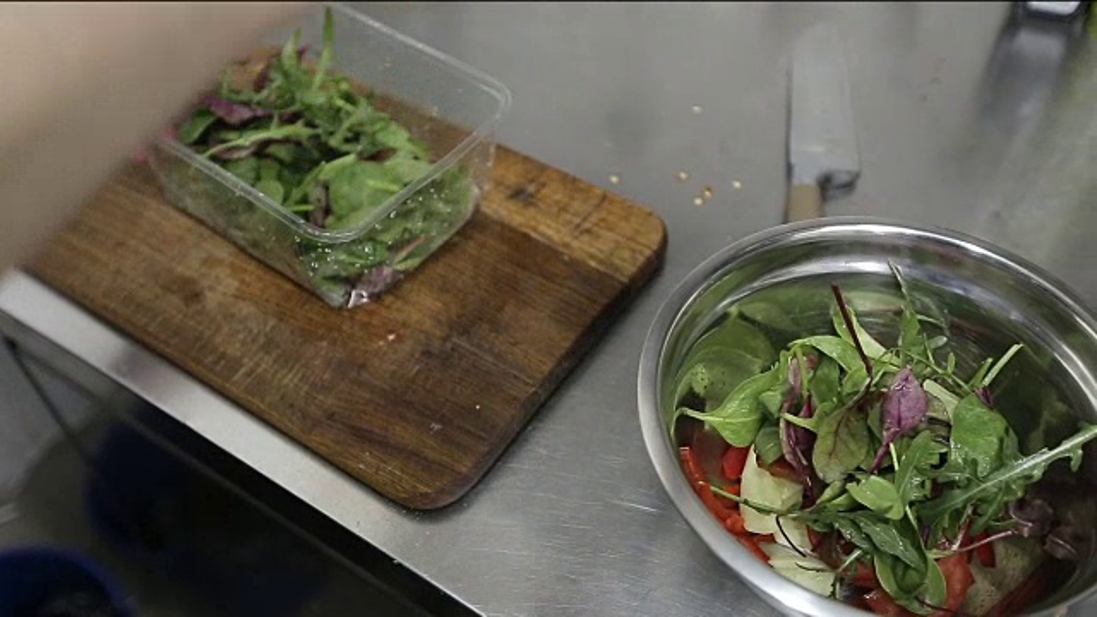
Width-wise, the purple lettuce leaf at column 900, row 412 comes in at 0.9 in.
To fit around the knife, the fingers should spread 1.7 in.
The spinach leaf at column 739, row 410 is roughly 1.0 in across.
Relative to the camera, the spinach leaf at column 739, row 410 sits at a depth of 37.7 in.
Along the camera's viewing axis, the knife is 46.7 in out.
